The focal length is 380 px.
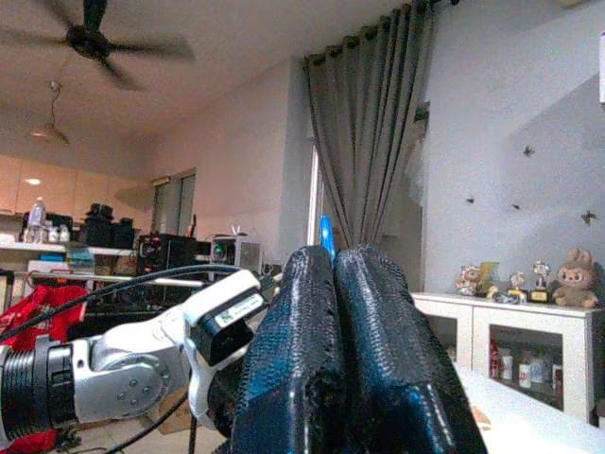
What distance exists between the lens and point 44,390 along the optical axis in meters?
0.270

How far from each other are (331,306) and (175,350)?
27.2 cm

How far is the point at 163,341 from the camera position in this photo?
12.02 inches

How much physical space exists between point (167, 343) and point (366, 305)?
0.279 meters

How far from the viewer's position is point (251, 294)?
226mm

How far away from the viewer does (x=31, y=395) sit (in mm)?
266

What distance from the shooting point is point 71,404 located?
0.276 metres

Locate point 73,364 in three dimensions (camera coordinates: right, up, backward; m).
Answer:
(-0.173, -0.106, -0.284)

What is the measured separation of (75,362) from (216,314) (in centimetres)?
15.1

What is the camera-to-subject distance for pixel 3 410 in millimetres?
259

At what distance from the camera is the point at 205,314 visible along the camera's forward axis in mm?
218

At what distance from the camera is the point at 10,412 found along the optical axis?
0.860 feet

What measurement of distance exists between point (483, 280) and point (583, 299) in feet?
1.035

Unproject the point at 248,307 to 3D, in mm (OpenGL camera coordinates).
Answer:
(-32, -49, -220)

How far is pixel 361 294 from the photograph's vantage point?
70 mm

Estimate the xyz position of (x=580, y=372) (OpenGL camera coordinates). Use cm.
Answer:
(76.5, -40.9, -104.1)

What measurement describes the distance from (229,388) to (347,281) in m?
0.188

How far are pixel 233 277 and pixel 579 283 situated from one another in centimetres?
132.1
